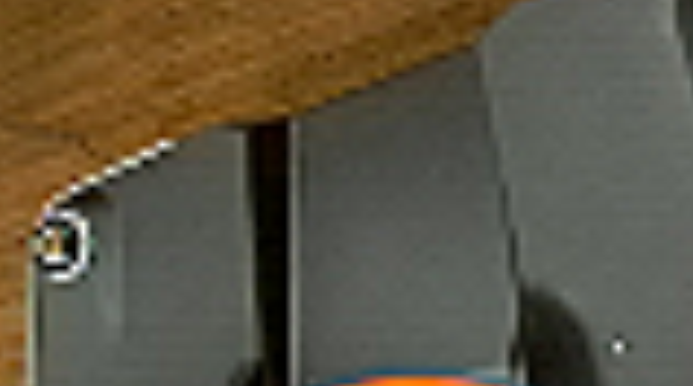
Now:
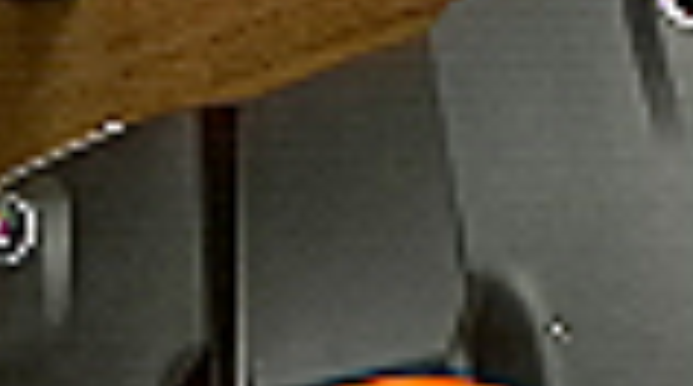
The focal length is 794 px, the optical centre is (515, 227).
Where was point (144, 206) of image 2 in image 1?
[196, 223]
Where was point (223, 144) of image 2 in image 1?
[273, 162]
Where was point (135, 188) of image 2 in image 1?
[187, 205]
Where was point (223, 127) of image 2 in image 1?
[273, 144]
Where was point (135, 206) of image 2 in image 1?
[188, 223]
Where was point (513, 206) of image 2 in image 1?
[566, 221]
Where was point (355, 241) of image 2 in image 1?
[405, 256]
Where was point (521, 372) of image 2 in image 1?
out of view
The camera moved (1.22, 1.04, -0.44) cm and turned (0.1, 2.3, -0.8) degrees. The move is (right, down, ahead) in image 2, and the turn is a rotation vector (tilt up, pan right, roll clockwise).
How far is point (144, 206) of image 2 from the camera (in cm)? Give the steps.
In image 1: (196, 223)
Lens distortion: small
With the camera's turn undone = (196, 223) rotated by (-0.1, -2.3, 0.8) degrees = (158, 220)
Disparity in x = 158 - 144 = 14 px
Pixels from centre = 158 - 515 = -357 px
Depth = (focal length × move right - pixels from centre × move ahead) / disparity = (794 × 1.22 - (-357) × (-0.44)) / 14 = (968.68 - 157.08) / 14 = 811.6 / 14 = 58.0 cm
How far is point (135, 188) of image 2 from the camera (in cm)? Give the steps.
In image 1: (187, 205)
Lens distortion: small
With the camera's turn undone = (187, 205) rotated by (-0.1, -2.3, 0.8) degrees = (149, 201)
Disparity in x = 149 - 135 = 14 px
Pixels from centre = 149 - 515 = -366 px
Depth = (focal length × move right - pixels from centre × move ahead) / disparity = (794 × 1.22 - (-366) × (-0.44)) / 14 = (968.68 - 161.04) / 14 = 807.64 / 14 = 57.7 cm
